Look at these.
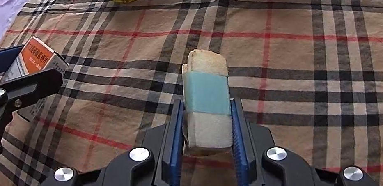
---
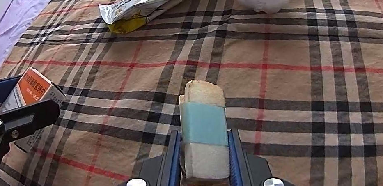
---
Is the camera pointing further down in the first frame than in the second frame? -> yes
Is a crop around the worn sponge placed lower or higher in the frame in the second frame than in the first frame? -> lower
